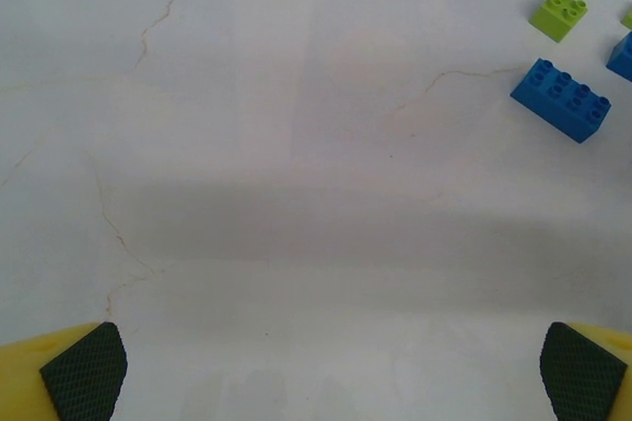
How far away does the lime green brick at x=559, y=14 sit from the point where this was shot, in centimeters?

I'd estimate 35.2 centimetres.

Does the hand have to go higher or lower in its camera image to point at the lime green brick at x=559, y=14?

The gripper should go up.

Determine how far the end effector tips are from the blue brick at x=547, y=91. (in centimeters)

My estimate: 29.0 centimetres.

Need the left-right offset of the lime green brick at x=559, y=14 wrt the fingertips. (in centimeters)

Should be 18.9 centimetres right.

